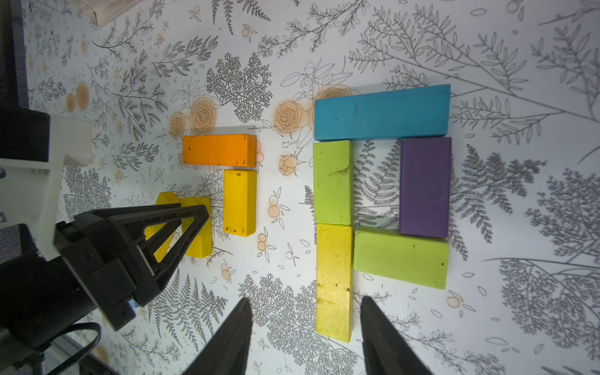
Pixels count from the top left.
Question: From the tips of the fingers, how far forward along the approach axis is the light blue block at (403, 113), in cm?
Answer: about 8.4 cm

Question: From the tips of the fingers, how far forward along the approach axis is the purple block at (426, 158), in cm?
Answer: about 6.8 cm

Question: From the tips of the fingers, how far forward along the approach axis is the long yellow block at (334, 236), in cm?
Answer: about 7.0 cm

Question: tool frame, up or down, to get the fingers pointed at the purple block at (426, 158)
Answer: up

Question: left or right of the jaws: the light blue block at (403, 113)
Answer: right

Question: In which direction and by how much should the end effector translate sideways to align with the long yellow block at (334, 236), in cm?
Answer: right by 2.4 cm

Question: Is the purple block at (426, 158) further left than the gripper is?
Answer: no

